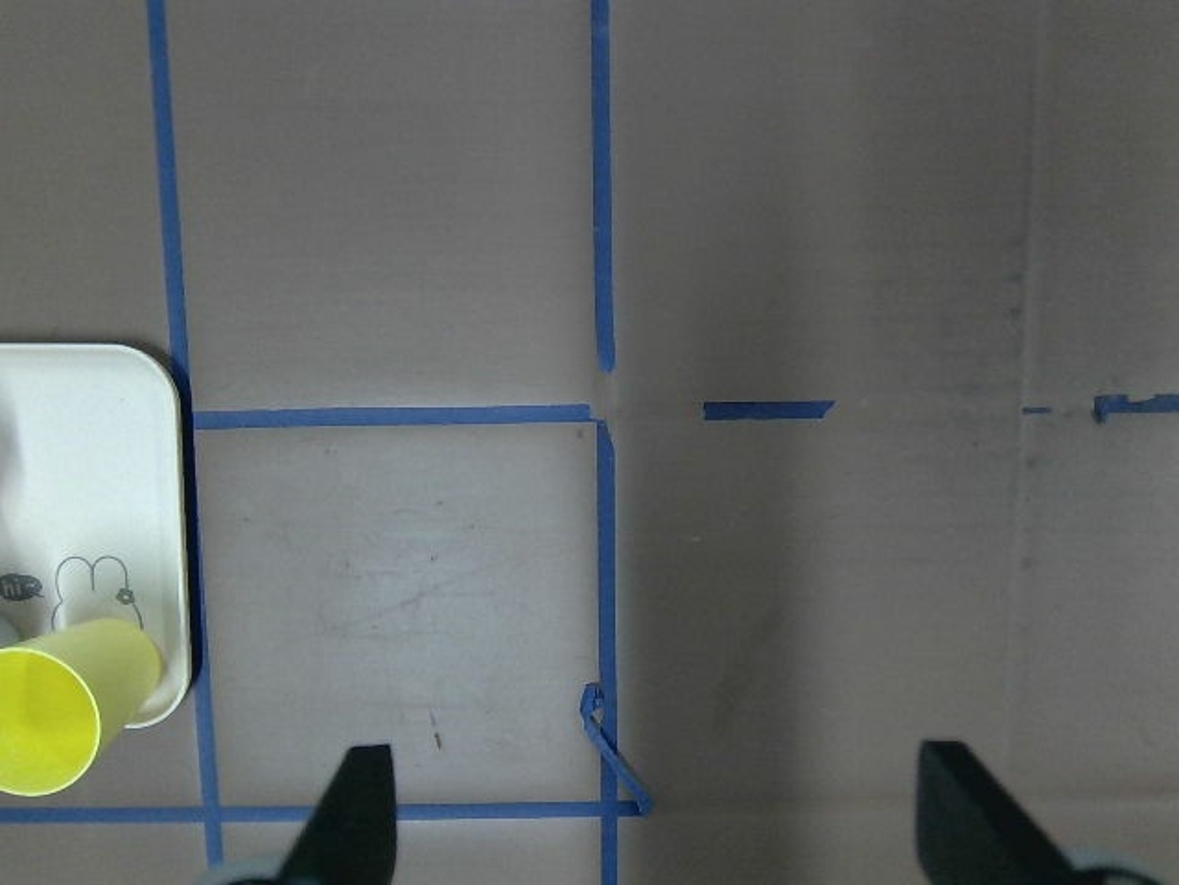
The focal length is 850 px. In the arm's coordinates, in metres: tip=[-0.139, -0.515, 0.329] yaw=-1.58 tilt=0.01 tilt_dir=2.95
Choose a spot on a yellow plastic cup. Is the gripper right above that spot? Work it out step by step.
Yellow plastic cup: at (50, 736)
Going straight down, the gripper lands at: (617, 479)
Error right in the picture ~ -0.309 m
Error up in the picture ~ -0.131 m
Picture right, in the arm's axes = (cos(yaw), sin(yaw)) = (cos(-1.58), sin(-1.58)) = (-0.009, -1.000)
Picture up, in the arm's axes = (-sin(yaw), cos(yaw)) = (1.000, -0.009)
Move = error right * picture right + error up * picture up = -0.309 * (-0.009, -1.000) + (-0.131) * (1.000, -0.009) = (-0.128, 0.310) m
Target = tip + move = (-0.139, -0.515) + (-0.128, 0.310) = (-0.267, -0.205) m
Distance to move = sqrt((-0.128)**2 + 0.310**2) = 0.335 m
Lined up (within 0.02 m)? 0.335 >= 0.02, so no
